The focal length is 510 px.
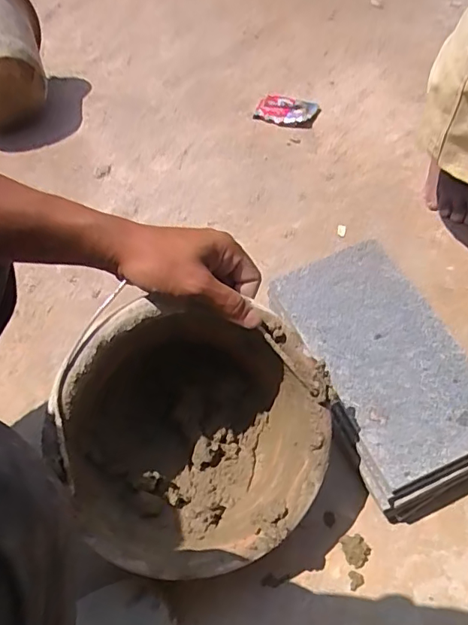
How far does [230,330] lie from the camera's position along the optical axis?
50.6 centimetres

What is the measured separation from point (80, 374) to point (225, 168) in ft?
2.03

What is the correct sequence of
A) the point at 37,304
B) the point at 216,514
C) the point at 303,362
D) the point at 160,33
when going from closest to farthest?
the point at 303,362 < the point at 216,514 < the point at 37,304 < the point at 160,33

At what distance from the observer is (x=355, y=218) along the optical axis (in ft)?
2.84

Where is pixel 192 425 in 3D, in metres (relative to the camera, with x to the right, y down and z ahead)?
(-0.044, 0.124, 0.539)

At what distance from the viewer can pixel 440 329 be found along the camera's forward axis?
57.2cm

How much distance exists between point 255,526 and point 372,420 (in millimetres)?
167

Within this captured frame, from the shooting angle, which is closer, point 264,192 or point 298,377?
point 298,377

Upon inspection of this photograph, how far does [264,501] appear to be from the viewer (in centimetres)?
48.7

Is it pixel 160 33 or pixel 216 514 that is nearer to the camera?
pixel 216 514

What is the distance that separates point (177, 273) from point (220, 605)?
352 mm

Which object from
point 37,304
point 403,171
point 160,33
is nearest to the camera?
point 37,304

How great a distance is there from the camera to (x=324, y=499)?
0.55 m

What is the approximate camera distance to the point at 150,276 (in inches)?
15.90

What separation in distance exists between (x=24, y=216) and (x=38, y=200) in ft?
0.06

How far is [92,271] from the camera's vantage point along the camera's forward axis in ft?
2.69

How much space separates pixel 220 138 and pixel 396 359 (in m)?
0.63

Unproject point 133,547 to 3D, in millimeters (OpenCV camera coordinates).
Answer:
(-90, 210, 432)

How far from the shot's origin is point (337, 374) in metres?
0.56

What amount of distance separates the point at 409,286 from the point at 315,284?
0.370ft

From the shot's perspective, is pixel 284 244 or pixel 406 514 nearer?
pixel 406 514

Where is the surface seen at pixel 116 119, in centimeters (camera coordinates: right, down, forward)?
(-23.4, -38.1, 109.2)

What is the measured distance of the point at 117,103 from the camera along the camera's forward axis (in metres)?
1.13
